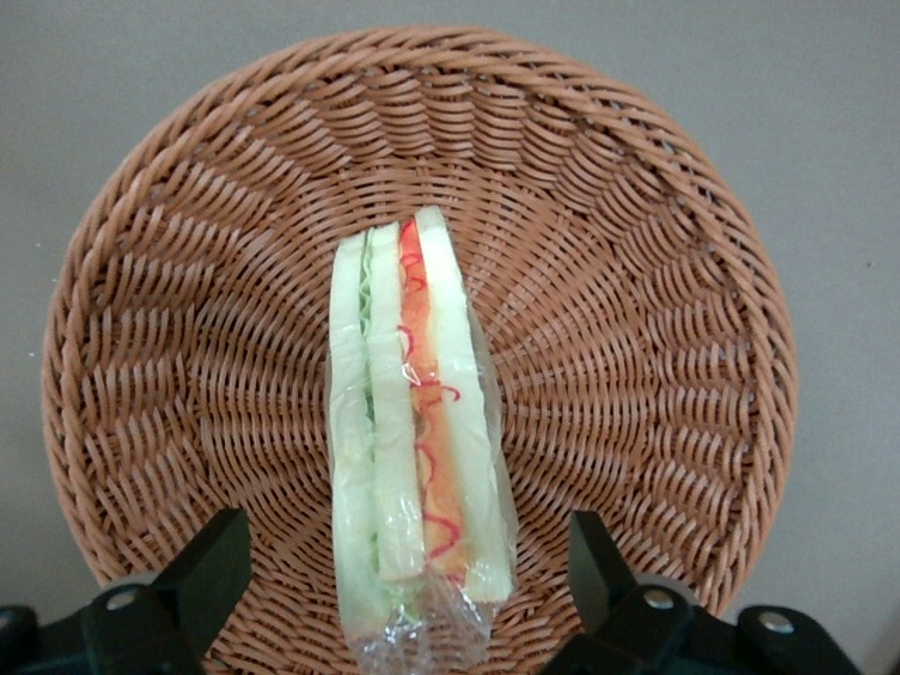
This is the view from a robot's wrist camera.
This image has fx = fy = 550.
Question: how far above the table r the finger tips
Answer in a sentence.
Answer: The tips are 10.6 cm up.

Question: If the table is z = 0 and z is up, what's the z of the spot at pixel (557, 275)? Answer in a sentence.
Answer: It's 1.6 cm up.

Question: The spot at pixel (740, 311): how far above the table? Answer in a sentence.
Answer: It's 5.4 cm up.

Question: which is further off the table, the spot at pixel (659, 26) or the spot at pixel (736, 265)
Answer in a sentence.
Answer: The spot at pixel (736, 265) is higher.

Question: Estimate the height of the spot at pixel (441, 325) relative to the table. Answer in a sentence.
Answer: It's 7.7 cm up.

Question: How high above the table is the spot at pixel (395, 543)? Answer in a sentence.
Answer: It's 12.5 cm up.

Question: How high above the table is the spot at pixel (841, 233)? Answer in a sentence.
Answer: It's 0.0 cm up.

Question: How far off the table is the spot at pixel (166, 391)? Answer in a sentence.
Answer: Its height is 1.9 cm.

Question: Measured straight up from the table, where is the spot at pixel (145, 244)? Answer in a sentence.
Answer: It's 4.4 cm up.

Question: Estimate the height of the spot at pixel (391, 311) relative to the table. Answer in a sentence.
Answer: It's 7.0 cm up.

